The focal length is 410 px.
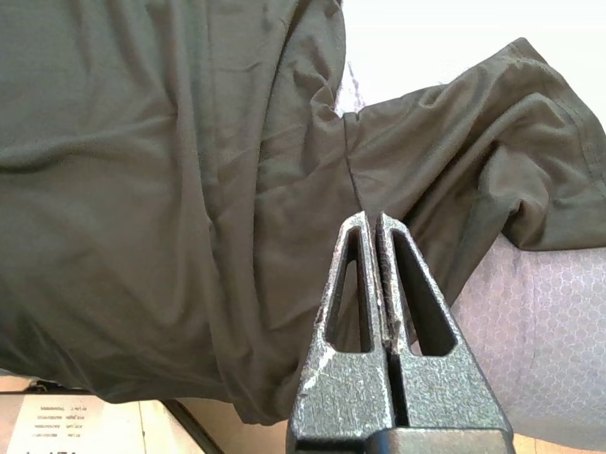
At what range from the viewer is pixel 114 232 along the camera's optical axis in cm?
25.9

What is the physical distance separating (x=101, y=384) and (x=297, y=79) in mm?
262

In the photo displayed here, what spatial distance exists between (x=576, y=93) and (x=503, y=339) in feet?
0.60

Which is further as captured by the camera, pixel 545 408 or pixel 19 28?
pixel 19 28

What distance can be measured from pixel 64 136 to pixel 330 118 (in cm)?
17.6

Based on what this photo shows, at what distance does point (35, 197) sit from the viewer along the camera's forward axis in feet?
0.87

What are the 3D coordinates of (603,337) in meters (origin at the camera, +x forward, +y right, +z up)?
(0.227, 0.182, -0.067)

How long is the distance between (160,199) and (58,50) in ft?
0.50

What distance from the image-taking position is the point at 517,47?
10.72 inches

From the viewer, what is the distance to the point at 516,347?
0.761ft

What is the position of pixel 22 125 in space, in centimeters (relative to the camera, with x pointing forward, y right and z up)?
(28.8, -18.6, 6.8)

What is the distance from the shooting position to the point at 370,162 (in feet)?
0.82

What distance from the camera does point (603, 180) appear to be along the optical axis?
0.24 metres

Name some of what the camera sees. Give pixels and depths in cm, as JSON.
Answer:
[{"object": "shirt", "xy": [124, 190], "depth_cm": 26.7}]

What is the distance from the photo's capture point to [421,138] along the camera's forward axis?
0.25 m

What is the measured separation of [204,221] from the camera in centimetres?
25.0
